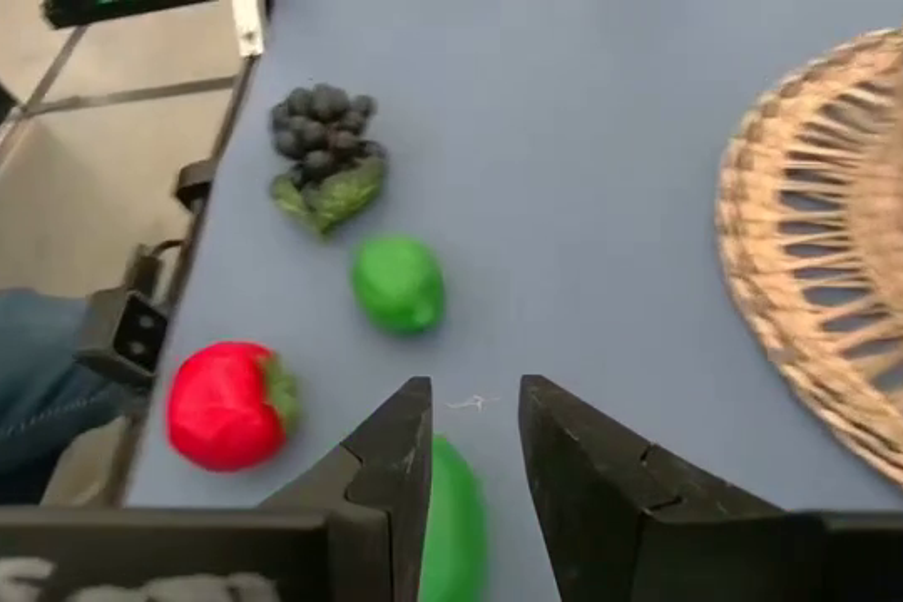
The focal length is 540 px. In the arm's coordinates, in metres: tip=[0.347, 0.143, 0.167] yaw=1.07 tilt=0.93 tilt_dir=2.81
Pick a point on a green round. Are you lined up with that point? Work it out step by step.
Green round: pixel (457, 510)
Going straight down, the gripper lands at: (526, 533)
Error right in the image ≈ -0.023 m
Error up in the image ≈ 0.001 m
Image right, in the arm's axes = (cos(yaw), sin(yaw)) = (cos(1.07), sin(1.07)) = (0.480, 0.877)
Image up, in the arm's axes = (-sin(yaw), cos(yaw)) = (-0.877, 0.480)
Move = error right × image right + error up × image up = -0.023 × (0.480, 0.877) + 0.001 × (-0.877, 0.480) = (-0.012, -0.020) m
Goal = tip + move = (0.347, 0.143) + (-0.012, -0.020) = (0.335, 0.123) m
Length of the move = √((-0.012)² + (-0.020)²) = 0.023 m
Lined up (within 0.02 m)? 0.023 ≥ 0.02, so no
